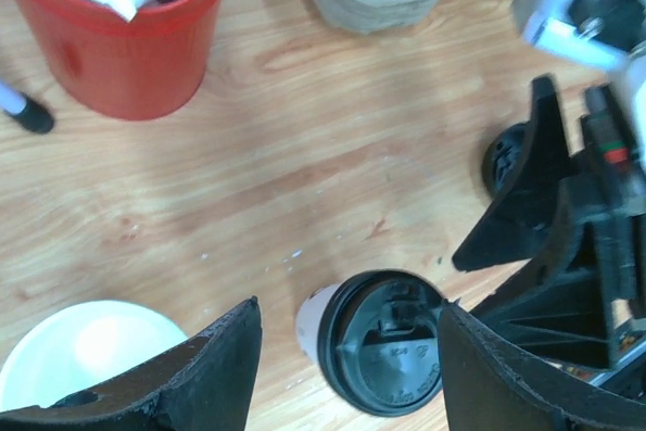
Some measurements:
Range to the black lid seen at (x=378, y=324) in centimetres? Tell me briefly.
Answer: The depth is 26.5 cm.
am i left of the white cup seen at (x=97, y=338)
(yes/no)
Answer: no
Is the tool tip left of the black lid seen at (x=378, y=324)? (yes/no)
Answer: yes
